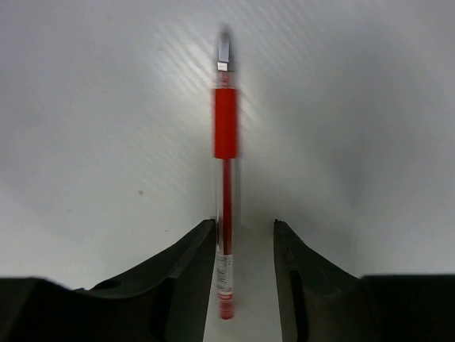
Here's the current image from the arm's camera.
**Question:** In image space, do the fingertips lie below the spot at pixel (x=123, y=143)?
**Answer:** Yes.

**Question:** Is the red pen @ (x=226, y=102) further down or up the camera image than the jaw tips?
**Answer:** The red pen @ (x=226, y=102) is further up in the camera image.

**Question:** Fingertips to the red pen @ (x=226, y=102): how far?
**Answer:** Looks like 6 centimeters.

